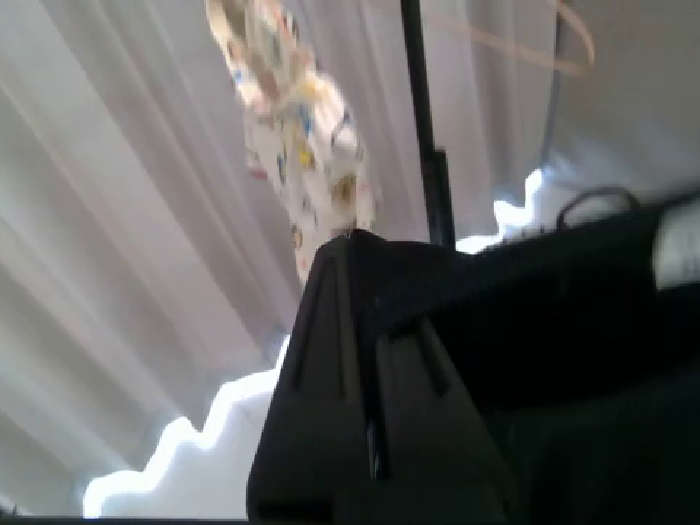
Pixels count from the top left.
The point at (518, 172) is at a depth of 1.75 metres.
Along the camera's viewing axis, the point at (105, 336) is 1.24 metres out.
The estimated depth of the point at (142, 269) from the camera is 1.23 metres.
